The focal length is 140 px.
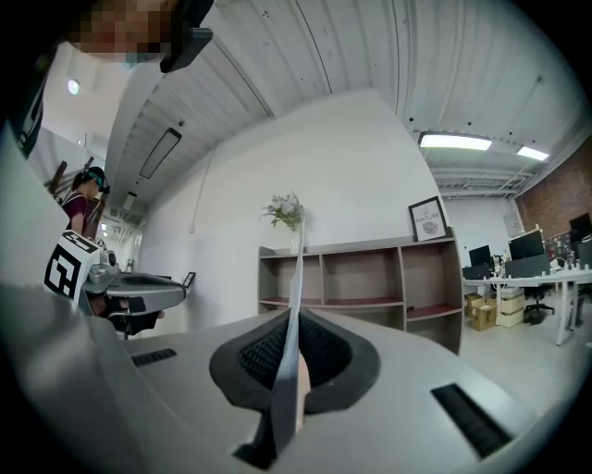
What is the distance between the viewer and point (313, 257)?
72.0 cm

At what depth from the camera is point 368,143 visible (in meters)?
0.83

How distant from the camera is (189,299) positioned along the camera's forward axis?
43.08 inches

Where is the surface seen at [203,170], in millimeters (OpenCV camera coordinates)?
(-1312, -938, 1638)

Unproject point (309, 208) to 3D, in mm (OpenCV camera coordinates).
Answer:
(77, -180, 855)

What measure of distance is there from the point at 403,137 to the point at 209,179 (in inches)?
77.97

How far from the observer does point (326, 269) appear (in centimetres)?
69.0

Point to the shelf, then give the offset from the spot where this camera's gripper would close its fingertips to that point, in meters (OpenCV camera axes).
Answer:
(370, 287), offset (0.364, 0.188, 0.510)

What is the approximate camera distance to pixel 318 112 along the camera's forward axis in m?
1.11

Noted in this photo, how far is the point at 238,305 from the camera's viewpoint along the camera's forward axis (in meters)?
0.86

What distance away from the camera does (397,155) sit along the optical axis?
73.2 centimetres

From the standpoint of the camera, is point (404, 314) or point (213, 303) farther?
point (213, 303)

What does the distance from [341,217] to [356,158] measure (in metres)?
0.45

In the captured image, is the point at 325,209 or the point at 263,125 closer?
the point at 325,209

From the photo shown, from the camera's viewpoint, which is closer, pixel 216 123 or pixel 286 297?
pixel 286 297

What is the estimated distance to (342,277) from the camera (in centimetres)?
67.7

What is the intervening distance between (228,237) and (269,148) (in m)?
0.90

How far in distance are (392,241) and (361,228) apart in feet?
0.58
